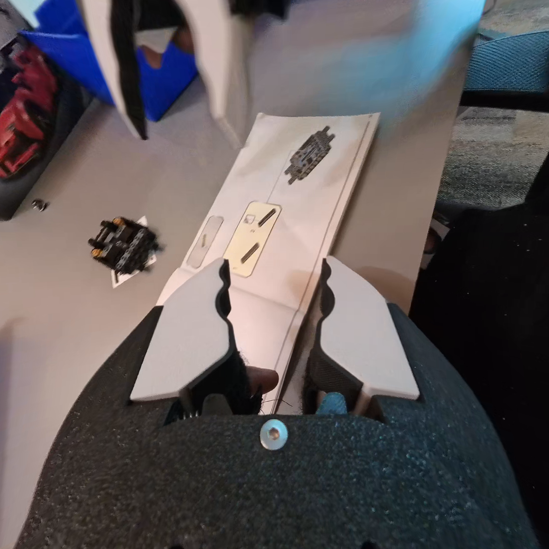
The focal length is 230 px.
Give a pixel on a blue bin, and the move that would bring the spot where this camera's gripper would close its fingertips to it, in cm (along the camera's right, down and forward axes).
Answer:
(89, 59), offset (-20.8, -23.3, 11.4)

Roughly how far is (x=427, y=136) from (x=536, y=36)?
19.0 centimetres

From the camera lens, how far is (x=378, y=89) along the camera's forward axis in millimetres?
223

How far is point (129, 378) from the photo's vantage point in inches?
2.58

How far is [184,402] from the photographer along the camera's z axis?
0.063 meters

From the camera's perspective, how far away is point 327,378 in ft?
0.235

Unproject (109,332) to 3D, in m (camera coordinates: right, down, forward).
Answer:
(-0.154, 0.054, 0.216)

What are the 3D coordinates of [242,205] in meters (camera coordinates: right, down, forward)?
(-0.031, -0.067, 0.222)

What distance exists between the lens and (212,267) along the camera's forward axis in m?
0.116

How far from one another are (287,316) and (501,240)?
166 mm

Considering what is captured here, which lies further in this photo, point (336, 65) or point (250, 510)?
point (336, 65)

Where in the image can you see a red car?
(27, 119)

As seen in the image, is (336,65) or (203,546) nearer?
(203,546)

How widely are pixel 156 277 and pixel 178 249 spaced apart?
34mm

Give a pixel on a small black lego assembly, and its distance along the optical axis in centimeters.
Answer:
[124, 245], 24.2 centimeters

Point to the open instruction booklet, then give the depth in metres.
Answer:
[297, 208], 0.202 metres

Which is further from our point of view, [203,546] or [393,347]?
[393,347]

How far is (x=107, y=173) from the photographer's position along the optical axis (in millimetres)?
314

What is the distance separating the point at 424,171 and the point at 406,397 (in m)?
0.185

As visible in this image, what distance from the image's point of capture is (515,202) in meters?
0.798

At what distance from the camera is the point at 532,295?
13.4 cm
